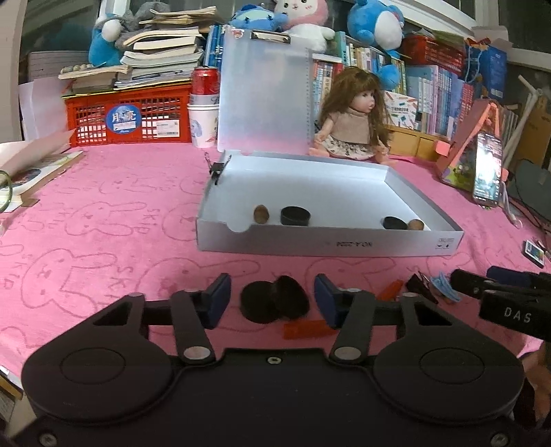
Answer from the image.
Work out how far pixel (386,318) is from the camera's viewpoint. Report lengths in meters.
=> about 0.086 m
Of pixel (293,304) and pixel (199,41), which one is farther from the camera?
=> pixel (199,41)
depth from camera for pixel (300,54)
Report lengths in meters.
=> about 0.543 m
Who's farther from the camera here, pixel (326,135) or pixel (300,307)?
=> pixel (326,135)
